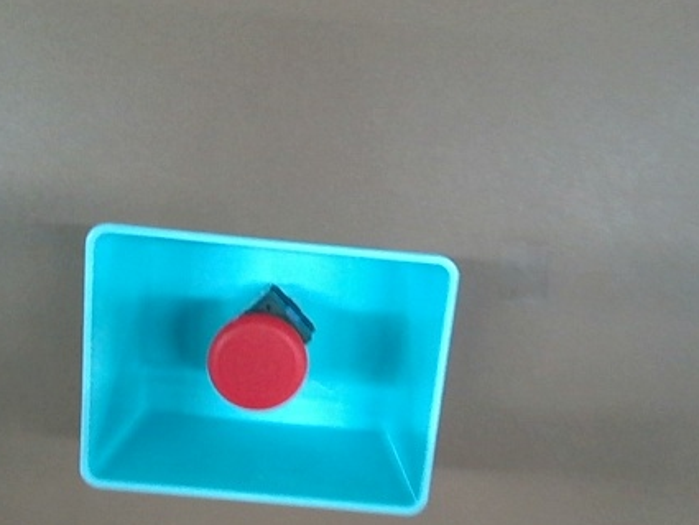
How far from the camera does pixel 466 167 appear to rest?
320 mm

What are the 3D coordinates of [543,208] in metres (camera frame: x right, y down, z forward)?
(0.095, -0.026, 0.326)

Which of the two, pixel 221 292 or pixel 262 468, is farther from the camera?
pixel 221 292

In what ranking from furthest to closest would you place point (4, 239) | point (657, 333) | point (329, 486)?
point (657, 333), point (4, 239), point (329, 486)

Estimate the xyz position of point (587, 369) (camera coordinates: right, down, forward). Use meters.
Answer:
(0.124, 0.056, 0.339)

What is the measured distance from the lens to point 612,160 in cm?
32.5

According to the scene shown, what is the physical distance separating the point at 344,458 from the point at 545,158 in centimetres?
17.6

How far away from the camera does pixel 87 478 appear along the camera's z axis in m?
0.256

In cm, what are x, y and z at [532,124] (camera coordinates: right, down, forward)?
(8.7, -6.6, 32.0)

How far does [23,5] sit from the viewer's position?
0.295 m

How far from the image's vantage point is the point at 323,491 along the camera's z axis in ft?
0.913

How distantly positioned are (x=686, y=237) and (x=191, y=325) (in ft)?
0.832

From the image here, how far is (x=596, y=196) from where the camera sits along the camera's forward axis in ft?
1.073

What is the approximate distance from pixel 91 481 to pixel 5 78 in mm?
193

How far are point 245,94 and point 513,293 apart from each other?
6.50 inches

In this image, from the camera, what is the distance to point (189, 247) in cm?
31.7

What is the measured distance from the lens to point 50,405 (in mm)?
320

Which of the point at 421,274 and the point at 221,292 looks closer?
the point at 421,274

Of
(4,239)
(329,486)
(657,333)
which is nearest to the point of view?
(329,486)

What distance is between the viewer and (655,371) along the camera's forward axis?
341mm

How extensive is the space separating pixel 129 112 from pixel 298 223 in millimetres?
97

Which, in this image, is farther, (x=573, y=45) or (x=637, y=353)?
(x=637, y=353)

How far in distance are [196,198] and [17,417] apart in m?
0.151
